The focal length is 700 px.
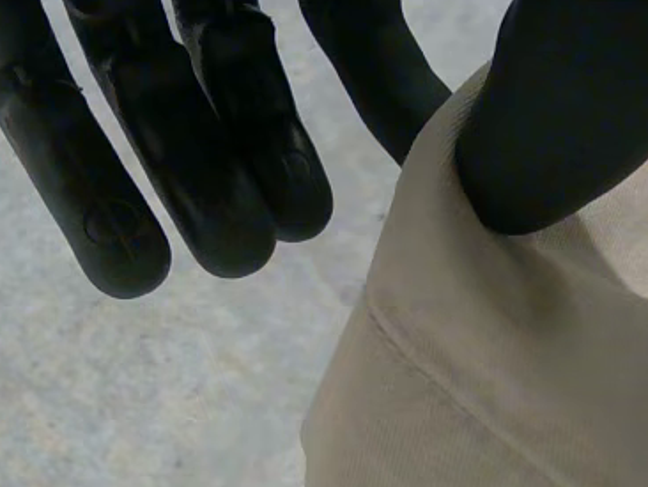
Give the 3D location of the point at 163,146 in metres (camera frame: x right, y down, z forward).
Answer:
(-0.029, -0.018, 0.127)

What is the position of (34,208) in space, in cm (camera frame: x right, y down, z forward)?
(-25.0, -3.0, 59.7)

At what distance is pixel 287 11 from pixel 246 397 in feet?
1.236

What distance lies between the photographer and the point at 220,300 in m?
0.649

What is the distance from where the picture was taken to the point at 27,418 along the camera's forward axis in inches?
22.92

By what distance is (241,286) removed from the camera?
657mm

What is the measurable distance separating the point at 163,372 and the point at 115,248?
1.743ft

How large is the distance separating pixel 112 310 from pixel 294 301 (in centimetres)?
17.1

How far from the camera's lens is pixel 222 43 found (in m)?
0.139

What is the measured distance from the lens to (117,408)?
0.609 metres

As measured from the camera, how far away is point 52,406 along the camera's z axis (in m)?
0.590

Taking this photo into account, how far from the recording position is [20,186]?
595 millimetres

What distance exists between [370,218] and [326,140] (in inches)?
3.53

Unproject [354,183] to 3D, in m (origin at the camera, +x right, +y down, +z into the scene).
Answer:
(0.031, -0.060, 0.706)

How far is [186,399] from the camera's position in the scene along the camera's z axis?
63.1 cm

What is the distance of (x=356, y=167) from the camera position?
70.7 centimetres
